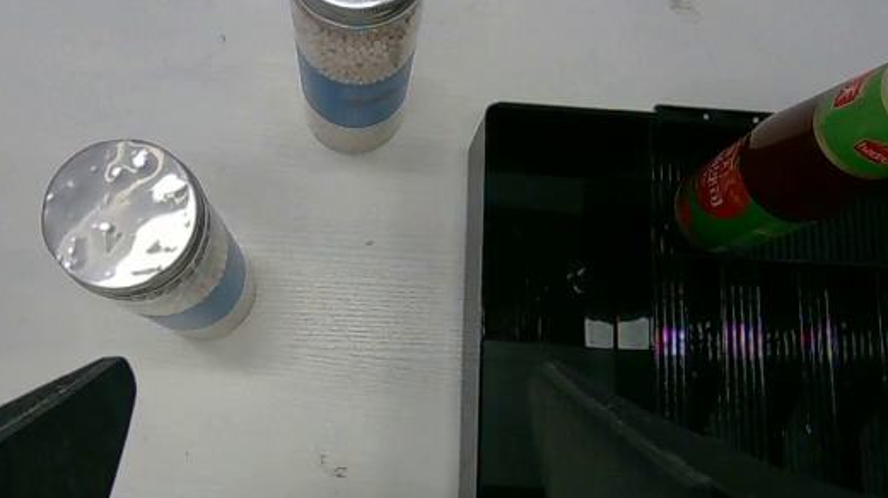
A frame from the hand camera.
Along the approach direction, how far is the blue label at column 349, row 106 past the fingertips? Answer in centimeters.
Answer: 20.4 centimeters
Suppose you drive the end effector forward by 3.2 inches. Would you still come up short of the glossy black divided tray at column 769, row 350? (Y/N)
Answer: Y
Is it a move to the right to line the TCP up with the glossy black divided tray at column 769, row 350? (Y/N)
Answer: Y
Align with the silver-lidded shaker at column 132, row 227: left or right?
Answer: Left
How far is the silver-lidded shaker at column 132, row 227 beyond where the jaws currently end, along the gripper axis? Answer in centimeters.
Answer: 8.6 centimeters
